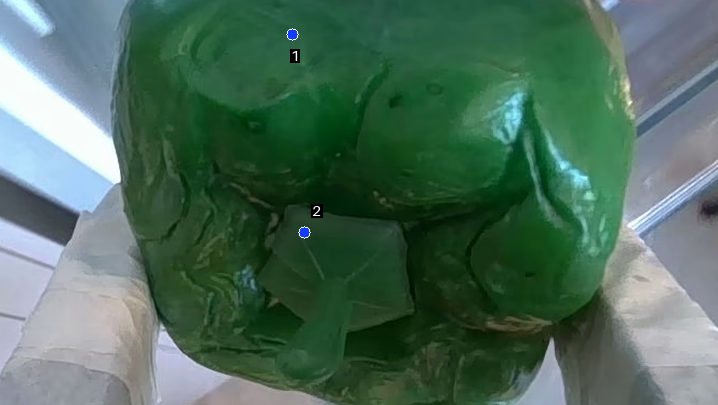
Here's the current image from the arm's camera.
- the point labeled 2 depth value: 89 mm
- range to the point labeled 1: 82 mm
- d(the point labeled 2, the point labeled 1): 25 mm
